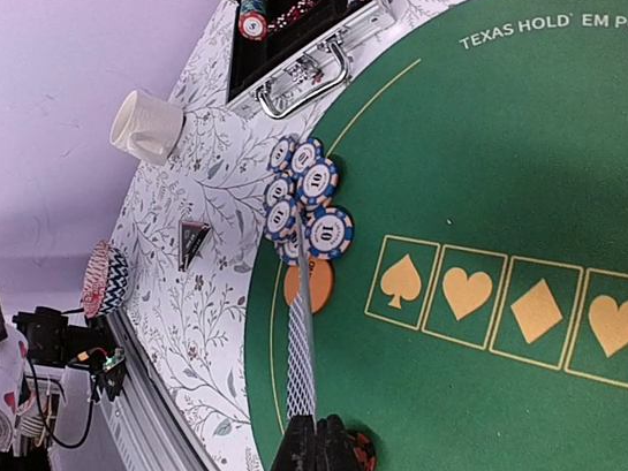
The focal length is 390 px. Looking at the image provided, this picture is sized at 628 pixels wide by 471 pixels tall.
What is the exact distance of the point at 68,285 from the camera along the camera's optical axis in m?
0.705

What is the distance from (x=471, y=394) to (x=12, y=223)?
77.4cm

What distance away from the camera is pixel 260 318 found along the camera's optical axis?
0.329 metres

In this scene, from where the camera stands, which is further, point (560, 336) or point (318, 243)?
point (318, 243)

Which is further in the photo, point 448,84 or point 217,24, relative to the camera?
point 217,24

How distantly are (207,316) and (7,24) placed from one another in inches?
23.86

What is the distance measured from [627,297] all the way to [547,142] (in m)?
0.101

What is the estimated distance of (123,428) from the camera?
0.466 meters

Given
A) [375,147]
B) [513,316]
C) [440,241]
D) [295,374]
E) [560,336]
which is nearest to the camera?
[295,374]

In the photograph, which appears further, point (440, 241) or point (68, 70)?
point (68, 70)

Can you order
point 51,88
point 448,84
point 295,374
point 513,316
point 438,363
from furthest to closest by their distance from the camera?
point 51,88, point 448,84, point 438,363, point 513,316, point 295,374

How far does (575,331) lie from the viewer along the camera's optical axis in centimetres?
16.8

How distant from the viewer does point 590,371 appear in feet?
0.515

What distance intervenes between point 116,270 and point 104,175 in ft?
0.922

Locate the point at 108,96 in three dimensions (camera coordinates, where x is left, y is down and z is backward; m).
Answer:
(0.381, -0.258, -0.629)

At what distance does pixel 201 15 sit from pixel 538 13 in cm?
65.6

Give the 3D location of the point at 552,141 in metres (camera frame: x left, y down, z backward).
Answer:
(-0.142, -0.056, -0.199)

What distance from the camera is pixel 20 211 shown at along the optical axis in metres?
0.593

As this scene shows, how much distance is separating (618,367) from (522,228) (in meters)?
0.095

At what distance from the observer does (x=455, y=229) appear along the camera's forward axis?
0.232 m

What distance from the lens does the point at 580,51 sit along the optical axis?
0.193 metres

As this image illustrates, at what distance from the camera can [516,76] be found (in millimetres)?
223

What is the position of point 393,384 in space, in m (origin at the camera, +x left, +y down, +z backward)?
(-0.050, 0.094, -0.232)
